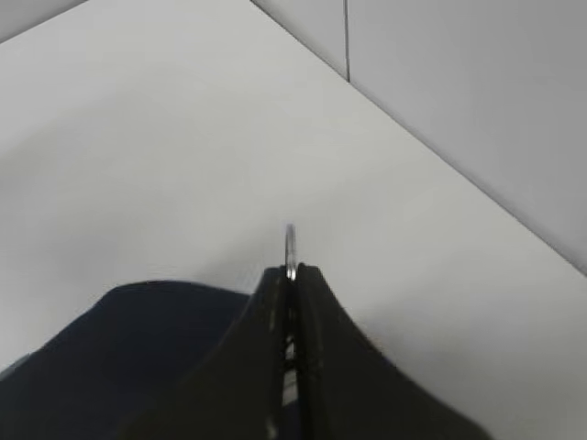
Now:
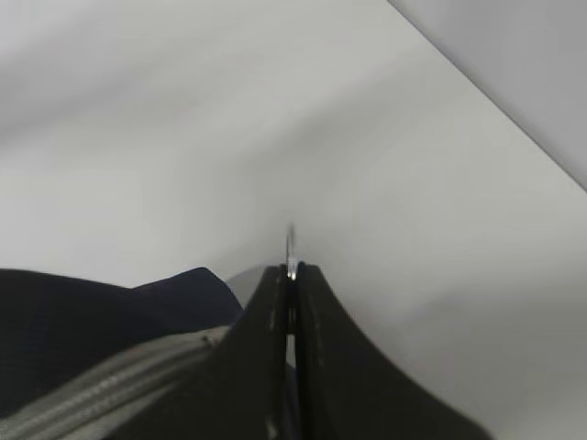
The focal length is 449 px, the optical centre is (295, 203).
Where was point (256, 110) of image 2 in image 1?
[265, 188]
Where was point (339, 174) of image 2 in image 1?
[343, 236]
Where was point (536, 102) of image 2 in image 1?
[492, 170]
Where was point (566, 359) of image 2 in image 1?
[547, 372]
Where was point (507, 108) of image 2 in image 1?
[470, 176]
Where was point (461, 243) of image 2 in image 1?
[451, 285]
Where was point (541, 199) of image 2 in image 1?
[508, 245]
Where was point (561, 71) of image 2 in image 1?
[509, 147]
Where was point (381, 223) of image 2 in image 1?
[383, 274]
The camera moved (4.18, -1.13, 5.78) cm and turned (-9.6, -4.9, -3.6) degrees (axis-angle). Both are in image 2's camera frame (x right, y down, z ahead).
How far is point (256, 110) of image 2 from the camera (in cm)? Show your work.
Match in image 1: (265, 188)
Lens distortion: small
Without the rotation = (265, 188) rotated by (9.6, 4.9, 3.6) degrees = (307, 111)
Disparity in x = 307 - 256 = 51 px
Pixels from centre = 307 - 295 = 12 px
Depth = (focal length * move right - pixels from centre * move ahead) / disparity = (449 * 4.18 - 12 * 5.78) / 51 = (1876.82 - 69.36) / 51 = 1807.46 / 51 = 35.4 cm
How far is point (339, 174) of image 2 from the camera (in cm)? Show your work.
Match in image 1: (343, 236)
Lens distortion: small
Without the rotation = (343, 236) rotated by (9.6, 4.9, 3.6) degrees = (383, 165)
Disparity in x = 383 - 339 = 44 px
Pixels from centre = 383 - 295 = 88 px
Depth = (focal length * move right - pixels from centre * move ahead) / disparity = (449 * 4.18 - 88 * 5.78) / 44 = (1876.82 - 508.64) / 44 = 1368.18 / 44 = 31.1 cm
